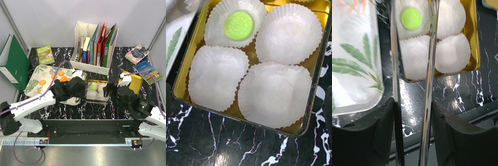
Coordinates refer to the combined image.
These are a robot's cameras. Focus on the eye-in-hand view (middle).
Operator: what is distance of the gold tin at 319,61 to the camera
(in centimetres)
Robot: 31.2 cm
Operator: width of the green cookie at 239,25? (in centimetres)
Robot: 4.5 cm
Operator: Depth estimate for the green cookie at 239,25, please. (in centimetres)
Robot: 39.0 cm
